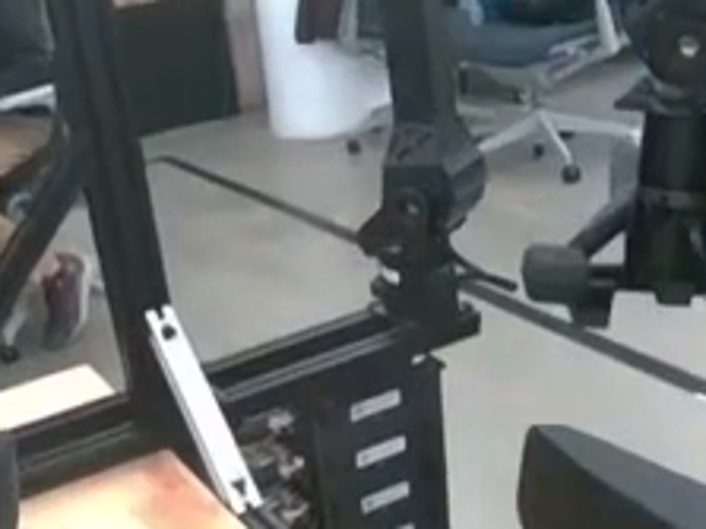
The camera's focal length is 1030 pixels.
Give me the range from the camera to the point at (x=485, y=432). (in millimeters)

The point at (x=485, y=432) sits about 2516 millimeters away.

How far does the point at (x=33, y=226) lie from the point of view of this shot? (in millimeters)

Depth: 668 millimeters.

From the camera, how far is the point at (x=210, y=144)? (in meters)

Estimated at 5.272 meters.

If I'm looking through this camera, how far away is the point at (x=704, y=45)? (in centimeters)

I'd say 66.8 centimeters.

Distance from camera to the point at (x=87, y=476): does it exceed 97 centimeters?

No.

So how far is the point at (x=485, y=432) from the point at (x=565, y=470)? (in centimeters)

Around 246.3 centimeters, point to point.

